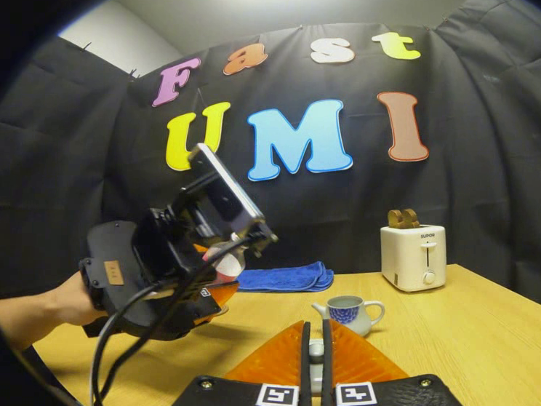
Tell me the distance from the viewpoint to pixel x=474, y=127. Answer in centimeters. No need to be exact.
54 centimeters

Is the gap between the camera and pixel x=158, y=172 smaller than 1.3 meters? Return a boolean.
true

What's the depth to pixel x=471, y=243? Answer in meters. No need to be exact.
0.53 meters

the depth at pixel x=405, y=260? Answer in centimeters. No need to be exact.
43 centimeters

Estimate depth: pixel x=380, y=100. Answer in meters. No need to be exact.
0.71 meters

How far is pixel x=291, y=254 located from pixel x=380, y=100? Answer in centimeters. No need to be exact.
70 centimeters

